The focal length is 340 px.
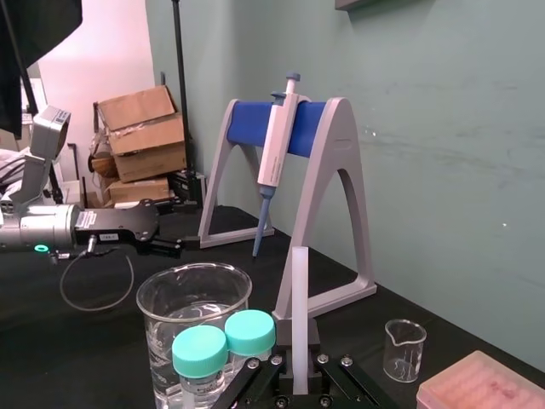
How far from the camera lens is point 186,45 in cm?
175.3

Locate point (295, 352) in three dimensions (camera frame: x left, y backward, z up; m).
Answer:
(-0.009, -0.147, -0.063)

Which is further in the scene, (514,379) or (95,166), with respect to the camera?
(95,166)

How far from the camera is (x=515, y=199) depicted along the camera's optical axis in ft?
1.878

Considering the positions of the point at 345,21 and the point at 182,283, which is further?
the point at 345,21

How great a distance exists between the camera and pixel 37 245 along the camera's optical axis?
0.391m

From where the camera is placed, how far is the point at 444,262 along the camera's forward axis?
70.9 cm

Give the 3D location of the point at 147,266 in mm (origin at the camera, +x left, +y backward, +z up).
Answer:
(221, -578, -97)

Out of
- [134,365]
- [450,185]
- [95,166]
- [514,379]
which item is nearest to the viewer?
[514,379]

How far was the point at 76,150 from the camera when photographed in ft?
7.588

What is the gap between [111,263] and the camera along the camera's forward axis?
1.915 ft

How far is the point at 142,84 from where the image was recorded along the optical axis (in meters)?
2.423

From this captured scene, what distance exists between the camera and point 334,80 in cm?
88.9

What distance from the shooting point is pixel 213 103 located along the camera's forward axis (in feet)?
5.191

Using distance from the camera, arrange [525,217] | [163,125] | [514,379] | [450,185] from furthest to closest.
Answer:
[163,125] > [450,185] > [525,217] > [514,379]

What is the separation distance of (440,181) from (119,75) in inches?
92.72

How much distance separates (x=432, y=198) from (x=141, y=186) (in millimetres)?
1451

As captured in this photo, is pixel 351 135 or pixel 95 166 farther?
pixel 95 166

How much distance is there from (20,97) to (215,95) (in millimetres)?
737

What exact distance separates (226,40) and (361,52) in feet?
2.489

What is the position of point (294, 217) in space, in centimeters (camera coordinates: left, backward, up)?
(-6.3, -116.8, -2.7)

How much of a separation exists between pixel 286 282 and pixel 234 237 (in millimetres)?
282

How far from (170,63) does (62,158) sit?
100.9cm
